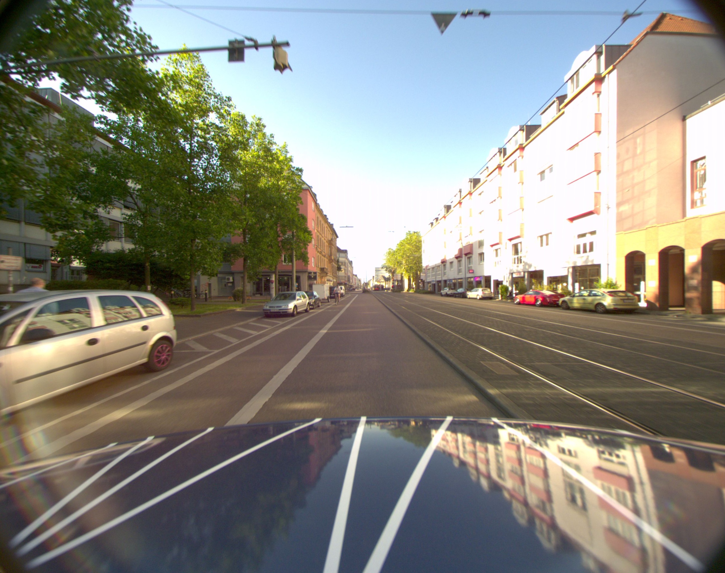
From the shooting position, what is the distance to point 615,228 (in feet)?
54.6

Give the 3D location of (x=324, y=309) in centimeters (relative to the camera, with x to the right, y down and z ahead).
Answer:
(-305, 156, 1976)

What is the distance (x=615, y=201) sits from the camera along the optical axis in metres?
16.7

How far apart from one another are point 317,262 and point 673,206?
39.7m

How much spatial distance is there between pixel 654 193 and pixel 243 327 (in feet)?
85.8

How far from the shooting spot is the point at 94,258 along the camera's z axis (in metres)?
18.4

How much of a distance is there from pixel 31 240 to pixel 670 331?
34986 millimetres

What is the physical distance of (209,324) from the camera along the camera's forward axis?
11.8 m

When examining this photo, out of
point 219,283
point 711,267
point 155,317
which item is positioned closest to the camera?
point 155,317

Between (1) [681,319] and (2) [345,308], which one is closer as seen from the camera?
(1) [681,319]

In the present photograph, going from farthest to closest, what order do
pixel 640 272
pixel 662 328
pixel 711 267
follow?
pixel 640 272 > pixel 711 267 > pixel 662 328

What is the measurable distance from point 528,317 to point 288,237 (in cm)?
2517

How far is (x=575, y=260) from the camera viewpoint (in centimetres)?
1987

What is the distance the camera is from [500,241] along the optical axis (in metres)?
30.9

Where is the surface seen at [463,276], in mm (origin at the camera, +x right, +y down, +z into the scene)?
(16746, -2113, 42603)

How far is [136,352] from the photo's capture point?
176 inches

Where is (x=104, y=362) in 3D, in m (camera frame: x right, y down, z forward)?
(-3.99, 1.12, 3.91)

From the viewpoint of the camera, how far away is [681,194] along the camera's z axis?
54.3ft

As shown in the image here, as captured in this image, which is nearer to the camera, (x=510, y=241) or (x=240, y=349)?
(x=240, y=349)

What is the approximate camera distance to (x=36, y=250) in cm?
1823

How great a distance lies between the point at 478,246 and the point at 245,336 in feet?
117

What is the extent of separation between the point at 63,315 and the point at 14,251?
76.3ft

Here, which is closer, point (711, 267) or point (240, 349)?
point (240, 349)
